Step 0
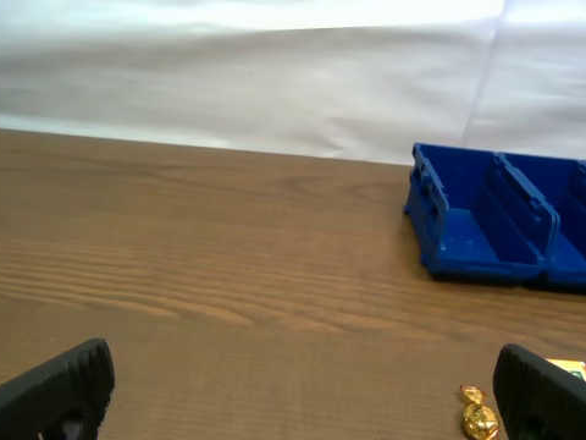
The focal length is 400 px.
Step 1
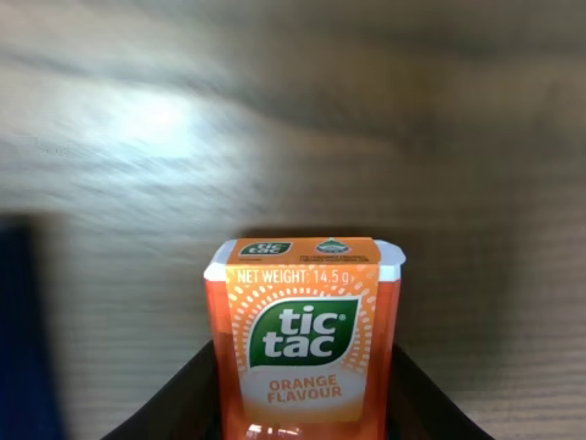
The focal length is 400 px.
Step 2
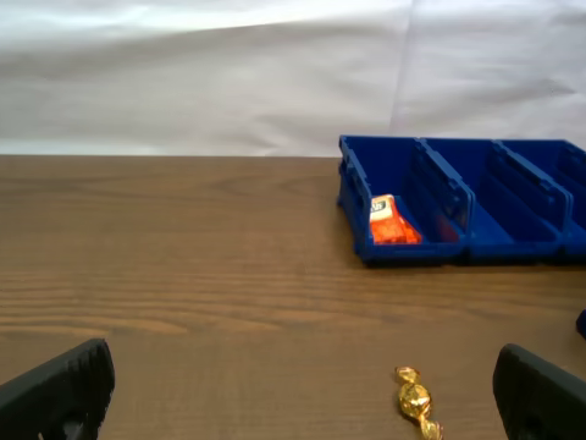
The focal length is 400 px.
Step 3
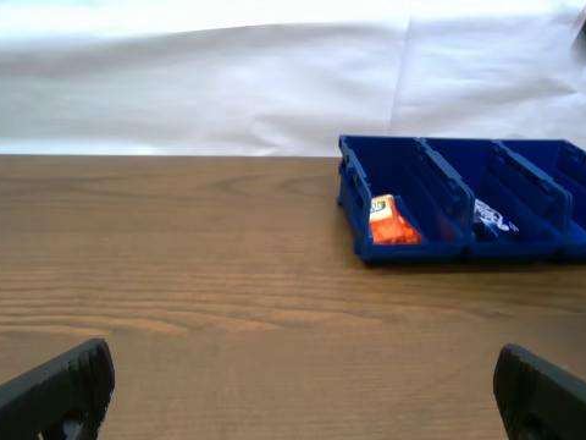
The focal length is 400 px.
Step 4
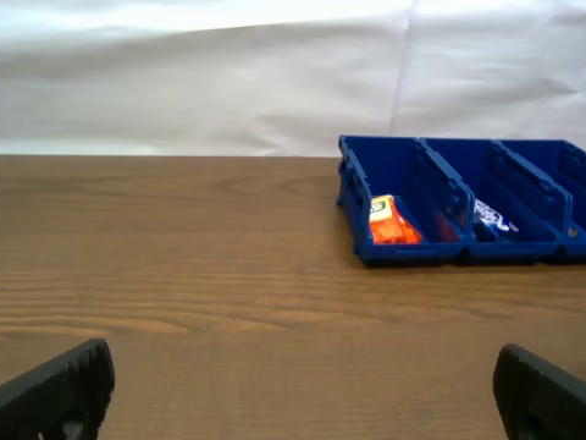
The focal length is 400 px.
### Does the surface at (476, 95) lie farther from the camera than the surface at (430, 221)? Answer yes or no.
yes

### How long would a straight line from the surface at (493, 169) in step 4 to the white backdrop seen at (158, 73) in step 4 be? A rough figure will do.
17 inches

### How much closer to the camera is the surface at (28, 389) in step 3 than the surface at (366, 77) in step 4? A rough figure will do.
18 inches

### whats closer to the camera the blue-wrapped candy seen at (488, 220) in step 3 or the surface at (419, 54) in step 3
the blue-wrapped candy seen at (488, 220) in step 3

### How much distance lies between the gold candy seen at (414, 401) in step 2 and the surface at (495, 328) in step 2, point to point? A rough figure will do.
5 inches

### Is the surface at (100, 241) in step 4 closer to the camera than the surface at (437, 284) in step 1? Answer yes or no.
no

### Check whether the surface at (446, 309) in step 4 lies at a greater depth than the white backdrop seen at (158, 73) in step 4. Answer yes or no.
no

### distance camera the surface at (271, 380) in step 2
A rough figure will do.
11 inches

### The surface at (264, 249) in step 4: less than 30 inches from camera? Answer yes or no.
yes

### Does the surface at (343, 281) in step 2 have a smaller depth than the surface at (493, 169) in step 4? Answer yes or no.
yes

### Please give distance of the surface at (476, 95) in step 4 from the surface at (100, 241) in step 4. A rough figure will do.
21 inches

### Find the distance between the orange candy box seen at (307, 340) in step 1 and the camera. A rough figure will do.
3 inches

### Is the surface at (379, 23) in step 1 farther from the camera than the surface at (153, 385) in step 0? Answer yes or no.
no

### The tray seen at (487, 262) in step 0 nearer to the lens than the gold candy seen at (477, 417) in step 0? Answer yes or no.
no

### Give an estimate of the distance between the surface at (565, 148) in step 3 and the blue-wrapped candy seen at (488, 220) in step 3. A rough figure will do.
6 inches

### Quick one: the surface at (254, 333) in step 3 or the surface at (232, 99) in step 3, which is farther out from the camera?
the surface at (232, 99) in step 3

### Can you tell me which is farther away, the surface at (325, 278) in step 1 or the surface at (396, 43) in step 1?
the surface at (396, 43) in step 1

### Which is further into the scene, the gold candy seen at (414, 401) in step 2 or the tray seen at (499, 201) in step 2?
the tray

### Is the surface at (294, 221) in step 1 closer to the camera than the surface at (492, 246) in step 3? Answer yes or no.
yes

